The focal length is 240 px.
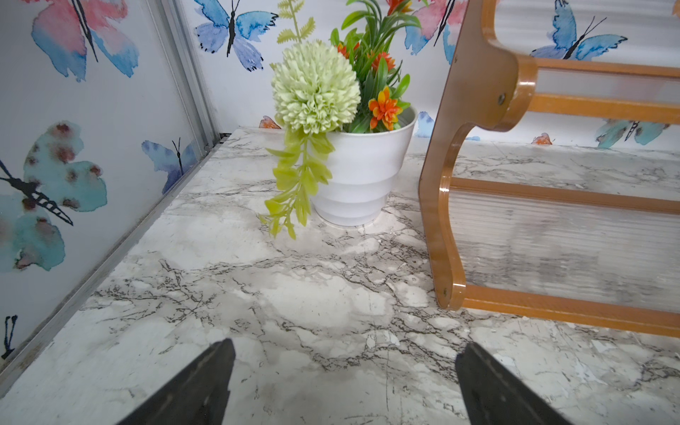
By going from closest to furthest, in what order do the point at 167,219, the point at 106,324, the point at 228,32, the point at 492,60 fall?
the point at 492,60 → the point at 106,324 → the point at 167,219 → the point at 228,32

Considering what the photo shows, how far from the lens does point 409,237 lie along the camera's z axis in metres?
0.276

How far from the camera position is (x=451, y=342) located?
194 mm

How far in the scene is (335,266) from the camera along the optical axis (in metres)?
0.242

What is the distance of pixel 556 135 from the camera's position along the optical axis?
0.457 metres

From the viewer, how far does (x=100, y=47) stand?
295mm

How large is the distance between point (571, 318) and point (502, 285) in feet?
0.169

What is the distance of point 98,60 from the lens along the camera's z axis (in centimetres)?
29.4

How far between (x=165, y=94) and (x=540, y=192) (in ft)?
1.891

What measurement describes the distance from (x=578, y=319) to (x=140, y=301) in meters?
0.367

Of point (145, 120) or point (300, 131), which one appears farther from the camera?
point (145, 120)

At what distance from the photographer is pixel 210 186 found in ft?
1.090

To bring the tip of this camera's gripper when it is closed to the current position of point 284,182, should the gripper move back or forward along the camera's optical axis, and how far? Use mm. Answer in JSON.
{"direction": "forward", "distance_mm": 71}

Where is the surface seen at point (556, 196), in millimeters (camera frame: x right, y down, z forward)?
(294, -26, 328)

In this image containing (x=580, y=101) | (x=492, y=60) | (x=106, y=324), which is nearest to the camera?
(x=580, y=101)

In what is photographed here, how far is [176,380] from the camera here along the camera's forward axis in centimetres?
7.1

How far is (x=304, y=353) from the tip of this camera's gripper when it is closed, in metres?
0.106

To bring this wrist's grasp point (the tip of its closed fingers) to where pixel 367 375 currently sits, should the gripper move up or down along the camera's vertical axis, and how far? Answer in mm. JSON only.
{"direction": "down", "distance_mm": 59}

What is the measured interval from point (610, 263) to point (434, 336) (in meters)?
0.227

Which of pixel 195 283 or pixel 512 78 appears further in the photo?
pixel 195 283

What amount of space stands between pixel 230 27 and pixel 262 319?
419 mm

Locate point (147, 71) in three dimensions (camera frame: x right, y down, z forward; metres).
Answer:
(-0.288, -0.200, 0.350)

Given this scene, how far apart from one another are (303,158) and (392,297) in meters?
0.141

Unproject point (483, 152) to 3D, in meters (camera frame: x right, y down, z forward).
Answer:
(0.254, -0.109, 0.432)

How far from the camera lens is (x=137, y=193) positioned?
341 millimetres

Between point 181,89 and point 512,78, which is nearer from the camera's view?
point 512,78

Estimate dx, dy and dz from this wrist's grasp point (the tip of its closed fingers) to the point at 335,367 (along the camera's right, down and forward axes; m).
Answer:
(-0.006, 0.055, 0.083)
